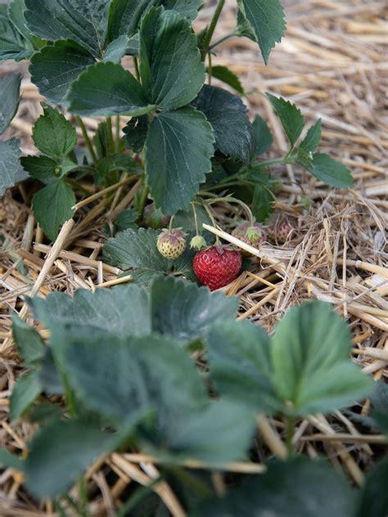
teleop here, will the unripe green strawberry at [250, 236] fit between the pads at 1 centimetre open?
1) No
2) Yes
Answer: 1
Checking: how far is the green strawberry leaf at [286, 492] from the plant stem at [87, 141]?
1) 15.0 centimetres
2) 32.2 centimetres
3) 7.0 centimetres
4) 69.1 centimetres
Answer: 2
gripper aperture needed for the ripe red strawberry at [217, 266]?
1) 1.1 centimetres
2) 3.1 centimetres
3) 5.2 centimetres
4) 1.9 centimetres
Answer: 2
